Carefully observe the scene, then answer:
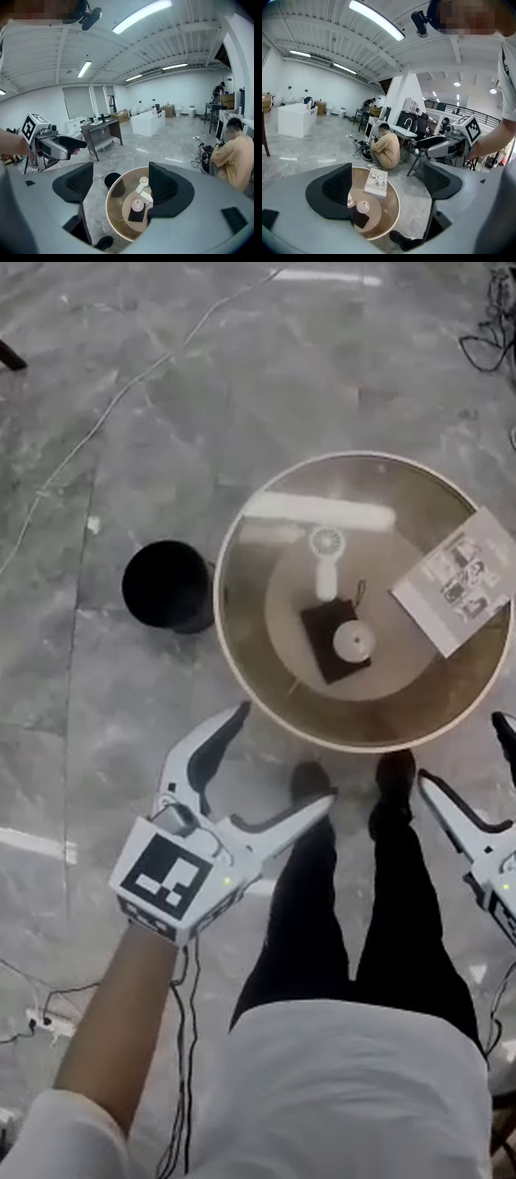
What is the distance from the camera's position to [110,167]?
1.287m

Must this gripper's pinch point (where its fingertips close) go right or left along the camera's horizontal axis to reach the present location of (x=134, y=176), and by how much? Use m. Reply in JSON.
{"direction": "right", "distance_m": 0.093}

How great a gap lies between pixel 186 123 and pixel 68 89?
19.750 feet

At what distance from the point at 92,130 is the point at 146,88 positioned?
533.5 cm

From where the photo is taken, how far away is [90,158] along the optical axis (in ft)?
5.136

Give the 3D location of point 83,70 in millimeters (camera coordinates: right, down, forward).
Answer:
(-1563, -2063, 2061)

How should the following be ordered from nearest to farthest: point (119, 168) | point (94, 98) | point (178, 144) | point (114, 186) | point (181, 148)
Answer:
1. point (114, 186)
2. point (119, 168)
3. point (181, 148)
4. point (178, 144)
5. point (94, 98)

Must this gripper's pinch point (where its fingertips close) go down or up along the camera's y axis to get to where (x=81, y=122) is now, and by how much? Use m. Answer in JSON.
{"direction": "up", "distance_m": 0.289}

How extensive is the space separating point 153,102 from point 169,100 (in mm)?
1170

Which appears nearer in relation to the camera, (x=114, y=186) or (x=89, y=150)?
(x=114, y=186)

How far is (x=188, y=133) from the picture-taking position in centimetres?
201.3

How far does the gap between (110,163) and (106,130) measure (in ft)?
3.212

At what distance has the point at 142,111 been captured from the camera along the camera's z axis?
5.523 metres

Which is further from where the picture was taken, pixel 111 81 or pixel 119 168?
pixel 111 81

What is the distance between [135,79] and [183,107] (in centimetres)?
393.7

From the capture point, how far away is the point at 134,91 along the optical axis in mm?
5989

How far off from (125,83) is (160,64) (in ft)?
11.629

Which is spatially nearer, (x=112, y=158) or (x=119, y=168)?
(x=119, y=168)

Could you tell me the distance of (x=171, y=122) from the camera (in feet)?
10.795

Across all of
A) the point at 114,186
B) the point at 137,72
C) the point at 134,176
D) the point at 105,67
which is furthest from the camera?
the point at 137,72

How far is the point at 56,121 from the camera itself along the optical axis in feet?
9.050

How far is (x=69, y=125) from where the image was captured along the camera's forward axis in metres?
2.966

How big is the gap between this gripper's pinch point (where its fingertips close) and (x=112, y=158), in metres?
1.573

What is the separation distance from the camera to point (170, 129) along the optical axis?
2.544 m

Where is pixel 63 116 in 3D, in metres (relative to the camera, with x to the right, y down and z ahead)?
(-3.211, -0.539, 3.015)

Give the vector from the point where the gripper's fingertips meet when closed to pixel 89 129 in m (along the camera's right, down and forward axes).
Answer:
(-0.659, 0.000, 1.165)

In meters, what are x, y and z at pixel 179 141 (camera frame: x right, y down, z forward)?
(1.370, 0.368, 1.745)
